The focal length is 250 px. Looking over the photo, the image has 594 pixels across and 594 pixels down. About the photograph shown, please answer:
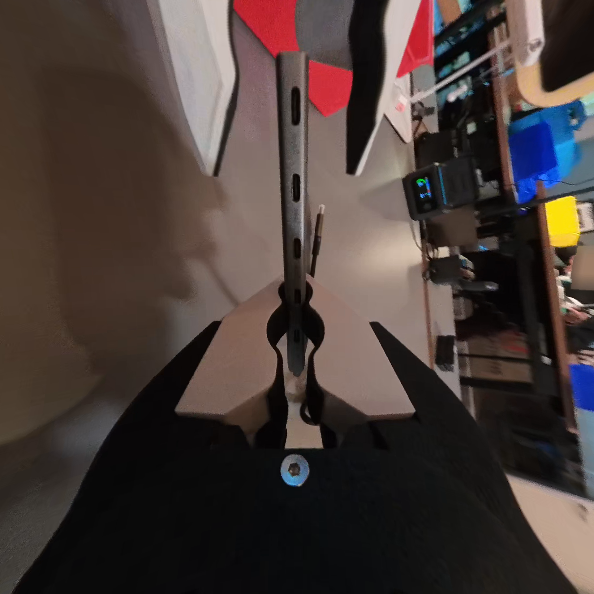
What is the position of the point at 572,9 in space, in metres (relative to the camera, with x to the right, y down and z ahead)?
(0.313, -0.326, 0.283)

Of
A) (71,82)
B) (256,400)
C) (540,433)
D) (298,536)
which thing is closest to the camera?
(298,536)

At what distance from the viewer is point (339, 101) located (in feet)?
0.806

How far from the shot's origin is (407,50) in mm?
190

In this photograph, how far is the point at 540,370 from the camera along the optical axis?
123.9 cm

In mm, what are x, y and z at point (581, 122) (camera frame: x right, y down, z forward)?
(1592, -978, 1393)

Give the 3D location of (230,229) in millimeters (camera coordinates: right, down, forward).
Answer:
(-46, -47, 174)

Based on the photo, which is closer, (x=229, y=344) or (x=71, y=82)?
(x=229, y=344)

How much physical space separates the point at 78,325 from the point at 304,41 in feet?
0.553

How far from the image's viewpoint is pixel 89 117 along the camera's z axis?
122 mm

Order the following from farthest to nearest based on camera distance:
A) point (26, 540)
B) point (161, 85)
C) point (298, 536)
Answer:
point (161, 85) > point (26, 540) > point (298, 536)

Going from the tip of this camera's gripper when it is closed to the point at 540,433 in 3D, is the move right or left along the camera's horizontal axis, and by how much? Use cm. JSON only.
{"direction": "right", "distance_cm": 277.7}

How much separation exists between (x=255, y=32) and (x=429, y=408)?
0.283 metres

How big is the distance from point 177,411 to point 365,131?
0.123m

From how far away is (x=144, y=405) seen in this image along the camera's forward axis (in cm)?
6.7

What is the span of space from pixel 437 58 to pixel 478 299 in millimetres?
1556

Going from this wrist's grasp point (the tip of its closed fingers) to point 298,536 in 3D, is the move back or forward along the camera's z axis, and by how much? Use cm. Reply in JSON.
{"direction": "back", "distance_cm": 11.1}

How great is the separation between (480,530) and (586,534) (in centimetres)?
449.7

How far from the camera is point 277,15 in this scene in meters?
0.184

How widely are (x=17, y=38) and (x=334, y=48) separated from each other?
0.136 m

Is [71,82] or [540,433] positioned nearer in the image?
[71,82]

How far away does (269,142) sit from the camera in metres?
0.206

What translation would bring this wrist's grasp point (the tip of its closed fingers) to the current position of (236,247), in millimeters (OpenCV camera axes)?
(-42, -21, 22)

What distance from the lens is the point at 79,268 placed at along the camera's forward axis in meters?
0.116

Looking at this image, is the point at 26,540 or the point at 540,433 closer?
the point at 26,540

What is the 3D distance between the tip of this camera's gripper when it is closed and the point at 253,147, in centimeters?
11.6

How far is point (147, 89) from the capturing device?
0.466 feet
